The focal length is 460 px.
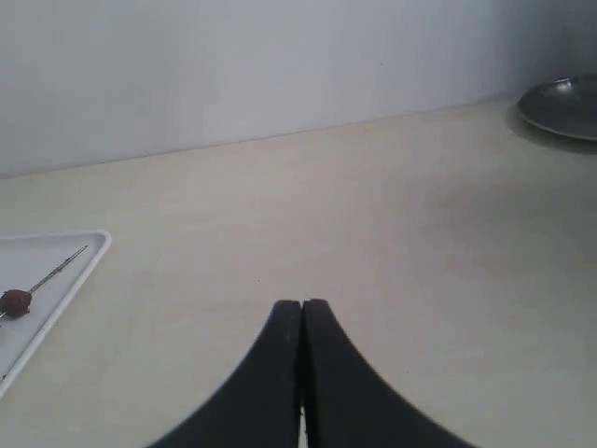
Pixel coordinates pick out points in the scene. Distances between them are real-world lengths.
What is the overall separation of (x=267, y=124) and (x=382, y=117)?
6.64 inches

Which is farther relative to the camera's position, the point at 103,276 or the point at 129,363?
the point at 103,276

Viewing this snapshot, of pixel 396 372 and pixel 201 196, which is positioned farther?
pixel 201 196

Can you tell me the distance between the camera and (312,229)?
466 millimetres

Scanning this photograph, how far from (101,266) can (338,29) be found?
0.41m

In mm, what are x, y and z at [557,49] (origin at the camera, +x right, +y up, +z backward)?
(344, 207, -613)

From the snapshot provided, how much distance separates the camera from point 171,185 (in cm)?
60.5

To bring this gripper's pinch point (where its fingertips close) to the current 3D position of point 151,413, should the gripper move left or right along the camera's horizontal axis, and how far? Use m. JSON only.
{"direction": "left", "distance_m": 0.101}

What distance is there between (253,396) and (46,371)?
1.183 feet

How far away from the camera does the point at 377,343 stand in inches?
13.13

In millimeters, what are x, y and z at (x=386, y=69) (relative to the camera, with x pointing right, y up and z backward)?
(122, 185, -628)

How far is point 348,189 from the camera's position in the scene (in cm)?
51.9

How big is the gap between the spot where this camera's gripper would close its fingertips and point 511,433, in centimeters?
21.4

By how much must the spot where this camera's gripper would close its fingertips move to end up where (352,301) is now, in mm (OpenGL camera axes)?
(43, -44, -252)

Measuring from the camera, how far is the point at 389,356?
32.4cm

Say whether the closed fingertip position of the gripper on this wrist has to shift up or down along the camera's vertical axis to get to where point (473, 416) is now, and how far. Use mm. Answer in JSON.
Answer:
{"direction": "down", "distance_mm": 93}

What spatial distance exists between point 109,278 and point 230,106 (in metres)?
0.31

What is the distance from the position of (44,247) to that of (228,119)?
0.29 meters

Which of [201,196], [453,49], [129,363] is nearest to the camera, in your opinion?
[129,363]

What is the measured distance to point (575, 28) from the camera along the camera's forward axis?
59.7cm

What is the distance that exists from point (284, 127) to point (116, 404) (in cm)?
44.7

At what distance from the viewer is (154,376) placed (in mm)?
342

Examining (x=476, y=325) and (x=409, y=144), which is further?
(x=409, y=144)

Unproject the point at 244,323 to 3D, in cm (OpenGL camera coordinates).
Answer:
(-4.2, -9.5, -37.3)

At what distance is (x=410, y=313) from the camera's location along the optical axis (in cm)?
35.2

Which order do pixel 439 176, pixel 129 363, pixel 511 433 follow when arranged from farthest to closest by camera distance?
pixel 439 176 → pixel 129 363 → pixel 511 433

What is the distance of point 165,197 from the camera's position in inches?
22.71
